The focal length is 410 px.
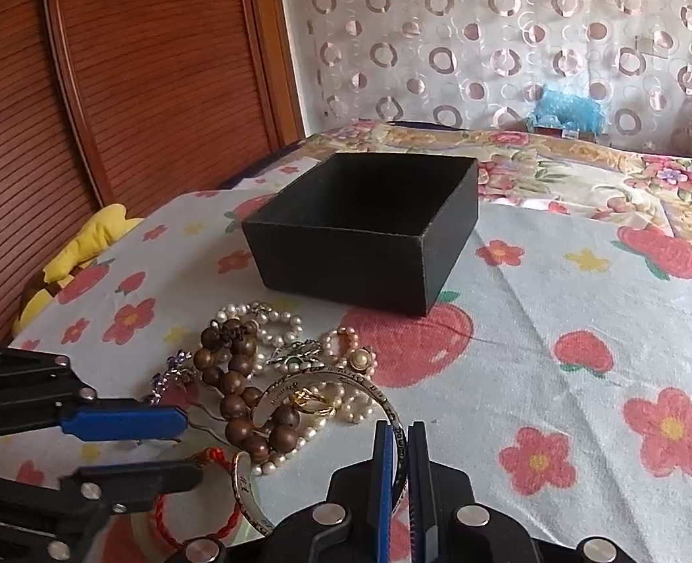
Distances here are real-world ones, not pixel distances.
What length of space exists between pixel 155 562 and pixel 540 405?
203mm

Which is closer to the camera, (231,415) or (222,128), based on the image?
(231,415)

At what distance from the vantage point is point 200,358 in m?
0.22

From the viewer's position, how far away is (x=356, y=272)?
240 mm

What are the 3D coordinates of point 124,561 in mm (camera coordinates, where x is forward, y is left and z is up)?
(143, 117, -130)

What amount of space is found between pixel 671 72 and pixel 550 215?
1857mm

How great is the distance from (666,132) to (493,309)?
199.5 centimetres

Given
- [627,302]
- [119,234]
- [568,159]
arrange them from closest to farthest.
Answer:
[627,302] < [119,234] < [568,159]

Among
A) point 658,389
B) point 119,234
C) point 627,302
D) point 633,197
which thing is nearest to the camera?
point 658,389

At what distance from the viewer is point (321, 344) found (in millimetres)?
236

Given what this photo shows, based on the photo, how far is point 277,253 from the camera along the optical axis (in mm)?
266

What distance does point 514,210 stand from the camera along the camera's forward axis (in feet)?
1.08

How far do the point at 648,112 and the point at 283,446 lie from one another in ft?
6.94

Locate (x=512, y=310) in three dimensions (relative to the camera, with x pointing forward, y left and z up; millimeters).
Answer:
(230, -100, -16)

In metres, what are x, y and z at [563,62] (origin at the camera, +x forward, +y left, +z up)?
(1.563, -0.997, 1.113)

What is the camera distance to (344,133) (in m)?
1.44

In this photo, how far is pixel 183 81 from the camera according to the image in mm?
1022

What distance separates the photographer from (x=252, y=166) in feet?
4.21

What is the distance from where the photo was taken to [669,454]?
0.429ft

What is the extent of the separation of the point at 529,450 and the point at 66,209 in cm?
104.7

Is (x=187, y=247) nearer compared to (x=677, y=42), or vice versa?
(x=187, y=247)

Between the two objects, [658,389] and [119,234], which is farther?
[119,234]

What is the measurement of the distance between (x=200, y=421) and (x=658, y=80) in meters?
2.14
